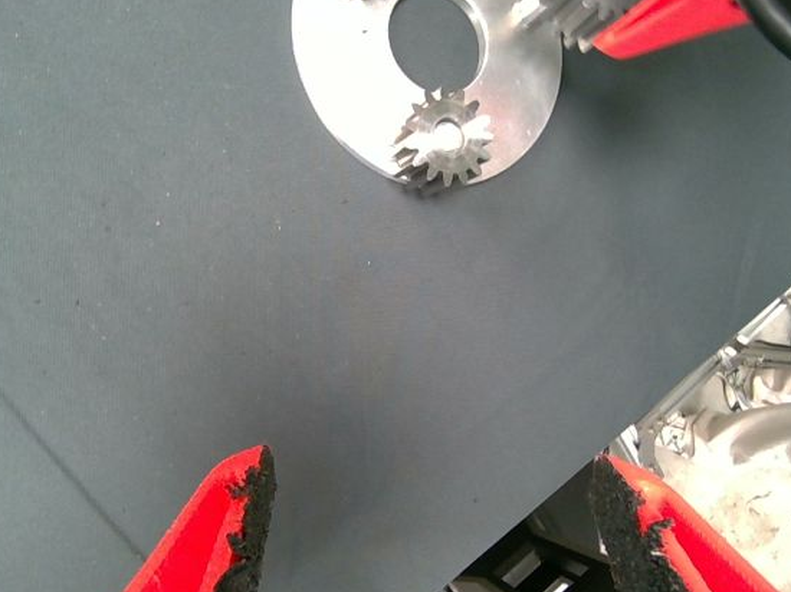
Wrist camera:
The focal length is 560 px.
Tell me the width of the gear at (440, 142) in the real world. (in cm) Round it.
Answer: approx. 4 centimetres
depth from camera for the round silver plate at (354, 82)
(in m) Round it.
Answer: approx. 0.25 metres
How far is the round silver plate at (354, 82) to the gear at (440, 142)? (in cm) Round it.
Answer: approx. 5 centimetres
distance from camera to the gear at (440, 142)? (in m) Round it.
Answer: approx. 0.25 metres
